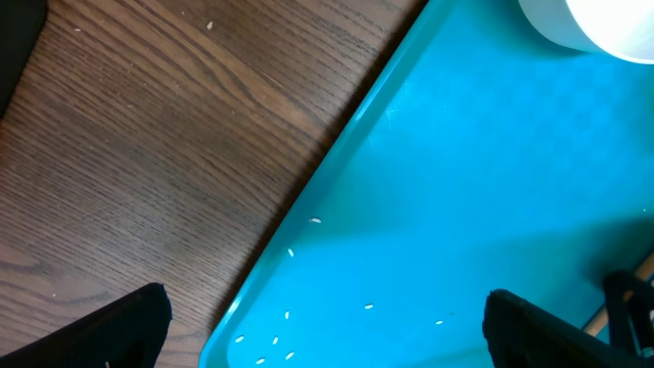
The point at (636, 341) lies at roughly 205 millimeters from the camera.
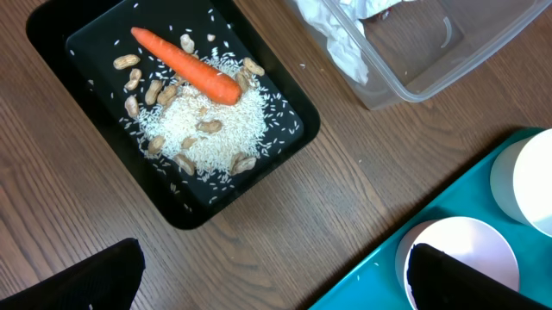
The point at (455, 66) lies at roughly 249 millimeters from the camera.
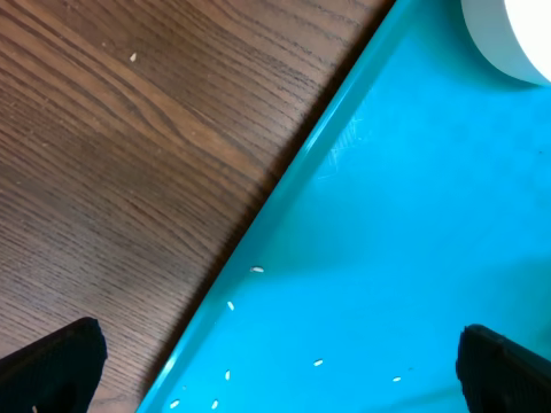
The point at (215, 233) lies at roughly 200 millimeters from the camera.
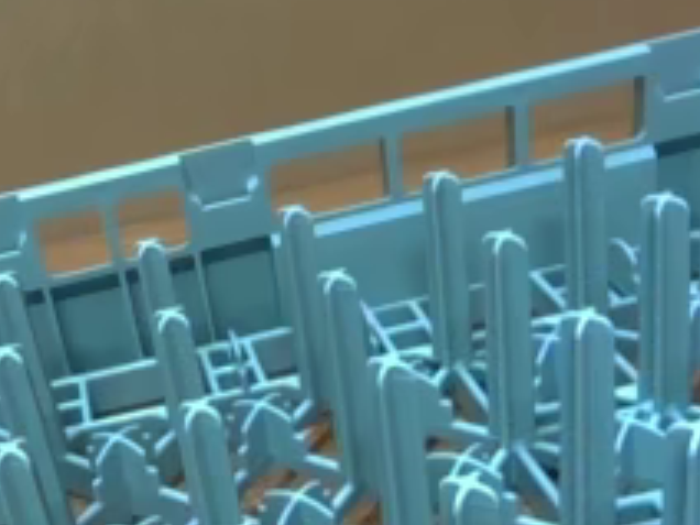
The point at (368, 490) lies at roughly 385 millimeters from the camera.
